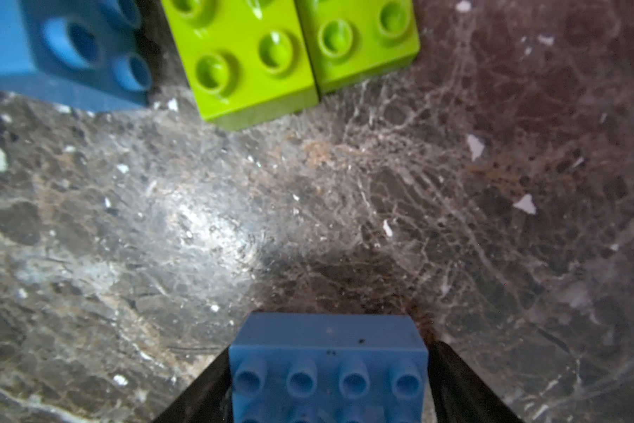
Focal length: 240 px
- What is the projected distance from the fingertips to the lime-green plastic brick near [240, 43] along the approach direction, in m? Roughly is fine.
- Still 0.01 meters.
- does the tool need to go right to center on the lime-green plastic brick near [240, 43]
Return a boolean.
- false
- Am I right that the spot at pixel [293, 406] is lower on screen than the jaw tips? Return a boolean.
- True.
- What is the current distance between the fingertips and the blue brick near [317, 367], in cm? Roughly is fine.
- Something like 2 centimeters.
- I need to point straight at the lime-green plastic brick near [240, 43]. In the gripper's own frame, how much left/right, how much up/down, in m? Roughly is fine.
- You'd move 0.02 meters left and 0.10 meters up.
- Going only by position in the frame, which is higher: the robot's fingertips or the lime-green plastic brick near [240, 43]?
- In the frame, the lime-green plastic brick near [240, 43] appears higher than the robot's fingertips.
